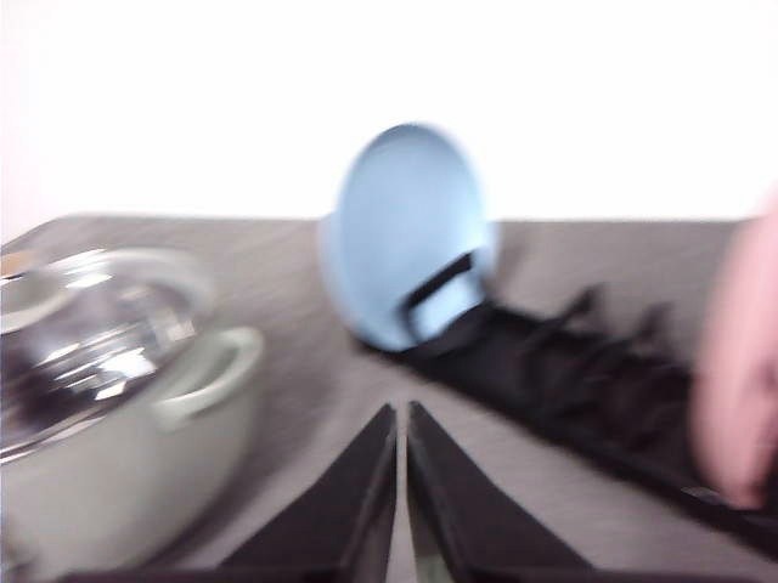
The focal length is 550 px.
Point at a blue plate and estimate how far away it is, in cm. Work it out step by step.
Position in the image: (405, 230)
Edge pixels: (369, 145), (440, 335)
Size in the image = √((440 − 369)² + (335 − 145)²) = 203 px
Real size ≈ 18.5 cm
Depth = focal length × real size ÷ size in the image = 550 × 18.5 ÷ 203 = 50.1 cm
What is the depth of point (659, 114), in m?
0.622
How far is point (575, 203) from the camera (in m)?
0.712
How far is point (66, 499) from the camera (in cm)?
30.4
